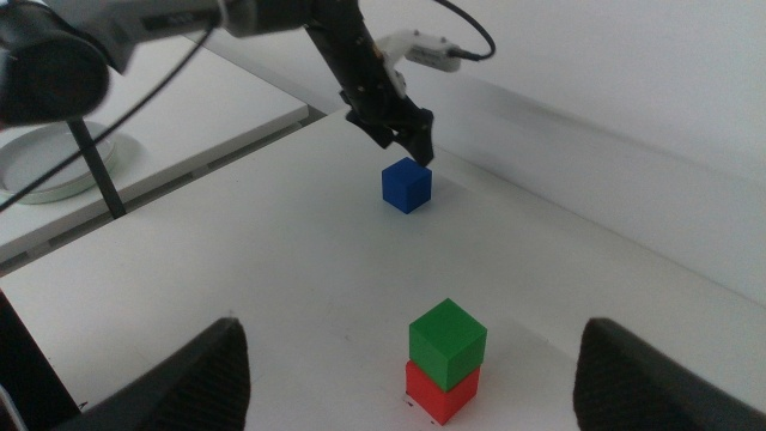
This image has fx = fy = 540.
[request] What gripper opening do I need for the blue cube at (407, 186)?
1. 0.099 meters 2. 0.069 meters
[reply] 2
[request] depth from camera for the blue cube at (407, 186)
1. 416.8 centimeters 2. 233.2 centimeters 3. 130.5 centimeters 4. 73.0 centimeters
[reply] 4
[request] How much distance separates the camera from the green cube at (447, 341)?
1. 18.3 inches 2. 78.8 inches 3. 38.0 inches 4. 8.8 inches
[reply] 1
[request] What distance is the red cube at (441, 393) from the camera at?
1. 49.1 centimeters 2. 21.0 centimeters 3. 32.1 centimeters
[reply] 1
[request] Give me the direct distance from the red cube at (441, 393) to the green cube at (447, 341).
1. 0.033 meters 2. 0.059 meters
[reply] 2
